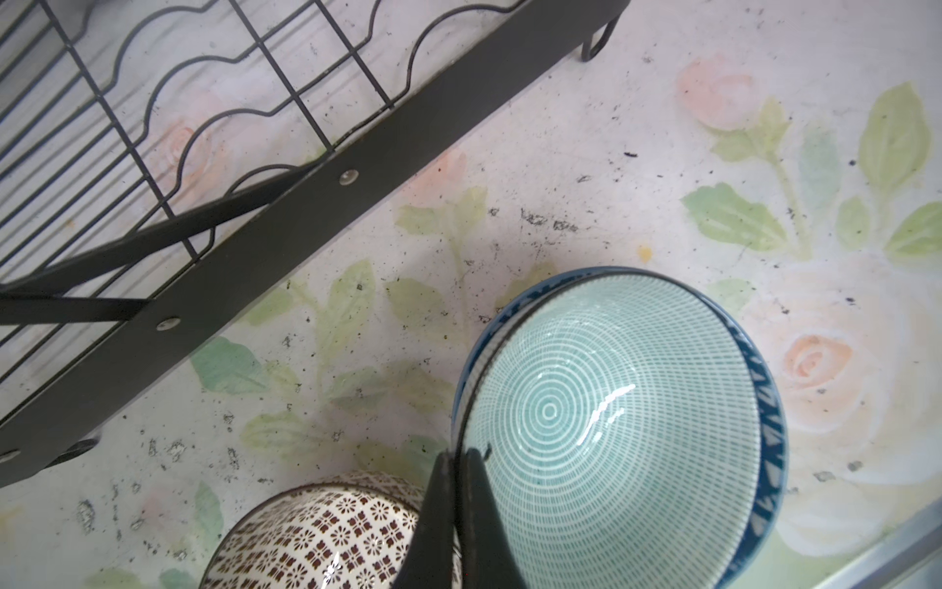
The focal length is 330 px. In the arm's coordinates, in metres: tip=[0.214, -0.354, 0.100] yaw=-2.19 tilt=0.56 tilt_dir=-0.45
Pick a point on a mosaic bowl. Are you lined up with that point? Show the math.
Mosaic bowl: at (327, 536)
Where the gripper would land: (472, 398)
Gap right in the image ≈ -0.076 m
Gap up in the image ≈ -0.065 m
Image right, in the arm's axes = (cos(yaw), sin(yaw)) = (cos(-2.19), sin(-2.19)) = (-0.580, -0.814)
Image up, in the arm's axes = (-sin(yaw), cos(yaw)) = (0.814, -0.580)
Move = gap right × image right + gap up × image up = -0.076 × (-0.580, -0.814) + (-0.065) × (0.814, -0.580) = (-0.009, 0.100) m
Goal = tip + move = (0.214, -0.354) + (-0.009, 0.100) = (0.205, -0.254) m
Length of the move = √((-0.009)² + 0.100²) = 0.100 m
Lined up (within 0.02 m)? 0.100 ≥ 0.02, so no
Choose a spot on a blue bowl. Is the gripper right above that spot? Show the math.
Blue bowl: at (764, 408)
Where the gripper would land: (472, 398)
Gap right in the image ≈ 0.105 m
Gap up in the image ≈ 0.012 m, after correcting for the viewing angle (in raw pixels, the point is below the landing spot)
Image right, in the arm's axes = (cos(yaw), sin(yaw)) = (cos(-2.19), sin(-2.19)) = (-0.580, -0.814)
Image up, in the arm's axes = (-sin(yaw), cos(yaw)) = (0.814, -0.580)
Move = gap right × image right + gap up × image up = 0.105 × (-0.580, -0.814) + 0.012 × (0.814, -0.580) = (-0.051, -0.092) m
Goal = tip + move = (0.214, -0.354) + (-0.051, -0.092) = (0.163, -0.446) m
Length of the move = √((-0.051)² + (-0.092)²) = 0.105 m
Lined up (within 0.02 m)? 0.105 ≥ 0.02, so no
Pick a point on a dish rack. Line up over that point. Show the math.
Dish rack: at (285, 214)
Where the gripper would land: (472, 398)
Gap right in the image ≈ -0.067 m
Gap up in the image ≈ 0.079 m
Image right, in the arm's axes = (cos(yaw), sin(yaw)) = (cos(-2.19), sin(-2.19)) = (-0.580, -0.814)
Image up, in the arm's axes = (-sin(yaw), cos(yaw)) = (0.814, -0.580)
Move = gap right × image right + gap up × image up = -0.067 × (-0.580, -0.814) + 0.079 × (0.814, -0.580) = (0.103, 0.009) m
Goal = tip + move = (0.214, -0.354) + (0.103, 0.009) = (0.317, -0.345) m
Length of the move = √(0.103² + 0.009²) = 0.103 m
Lined up to begin with (within 0.02 m)? 0.103 ≥ 0.02, so no
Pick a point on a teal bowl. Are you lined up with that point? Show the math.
Teal bowl: at (602, 423)
Where the gripper would land: (472, 398)
Gap right in the image ≈ 0.059 m
Gap up in the image ≈ -0.002 m
Image right, in the arm's axes = (cos(yaw), sin(yaw)) = (cos(-2.19), sin(-2.19)) = (-0.580, -0.814)
Image up, in the arm's axes = (-sin(yaw), cos(yaw)) = (0.814, -0.580)
Move = gap right × image right + gap up × image up = 0.059 × (-0.580, -0.814) + (-0.002) × (0.814, -0.580) = (-0.036, -0.047) m
Goal = tip + move = (0.214, -0.354) + (-0.036, -0.047) = (0.178, -0.401) m
Length of the move = √((-0.036)² + (-0.047)²) = 0.059 m
Lined up (within 0.02 m)? 0.059 ≥ 0.02, so no
